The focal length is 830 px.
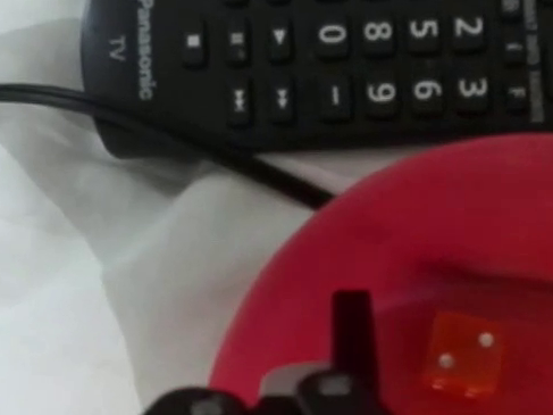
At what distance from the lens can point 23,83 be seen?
0.213m

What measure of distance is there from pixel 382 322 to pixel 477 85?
0.059 m

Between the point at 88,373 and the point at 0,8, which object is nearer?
the point at 88,373

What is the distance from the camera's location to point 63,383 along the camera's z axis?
188mm

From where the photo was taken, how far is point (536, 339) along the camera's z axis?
0.184 metres

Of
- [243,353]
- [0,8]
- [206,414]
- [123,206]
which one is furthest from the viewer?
[0,8]

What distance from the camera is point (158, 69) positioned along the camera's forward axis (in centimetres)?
20.2

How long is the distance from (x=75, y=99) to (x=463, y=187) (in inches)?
3.69

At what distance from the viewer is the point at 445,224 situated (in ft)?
0.598

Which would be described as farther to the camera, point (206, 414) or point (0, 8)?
point (0, 8)

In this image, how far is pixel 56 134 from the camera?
210mm

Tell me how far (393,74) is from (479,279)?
2.01 inches

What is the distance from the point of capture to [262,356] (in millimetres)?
181

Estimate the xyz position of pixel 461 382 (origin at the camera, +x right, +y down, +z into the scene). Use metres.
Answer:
(0.041, 0.039, 0.182)

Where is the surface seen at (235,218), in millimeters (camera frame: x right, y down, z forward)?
(-9, 3, 197)

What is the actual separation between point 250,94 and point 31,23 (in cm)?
6.5

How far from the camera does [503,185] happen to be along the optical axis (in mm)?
177

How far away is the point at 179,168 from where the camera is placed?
0.205 meters

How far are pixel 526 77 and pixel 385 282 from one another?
0.058m

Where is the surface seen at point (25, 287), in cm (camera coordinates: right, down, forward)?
(-5.8, 1.9, 19.7)

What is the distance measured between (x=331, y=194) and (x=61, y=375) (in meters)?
0.074

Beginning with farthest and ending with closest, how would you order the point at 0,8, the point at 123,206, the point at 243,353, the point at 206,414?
the point at 0,8 > the point at 123,206 > the point at 243,353 > the point at 206,414

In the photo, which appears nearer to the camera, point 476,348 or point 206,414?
point 206,414
